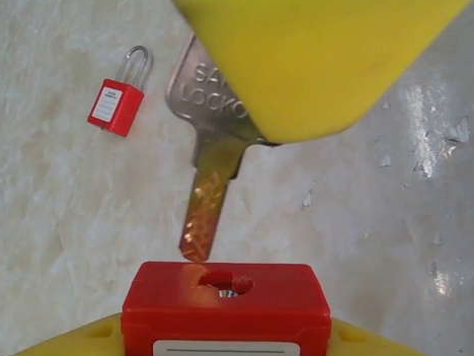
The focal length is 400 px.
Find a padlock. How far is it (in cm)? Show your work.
Location: (112, 114)
Edge pixels: (105, 80), (143, 96)
Span in the image = sqrt((143 - 105)^2 + (96 - 80)^2) = 41 px
Physical span: about 4.0 cm
Depth = focal length * physical span / span in the image = 400 * 4.0 / 41 = 39.0 cm
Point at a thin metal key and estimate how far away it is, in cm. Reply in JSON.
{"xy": [201, 96], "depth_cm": 7.1}
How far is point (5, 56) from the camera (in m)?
0.530
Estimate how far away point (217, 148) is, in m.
0.075
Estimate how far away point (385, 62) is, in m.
0.049
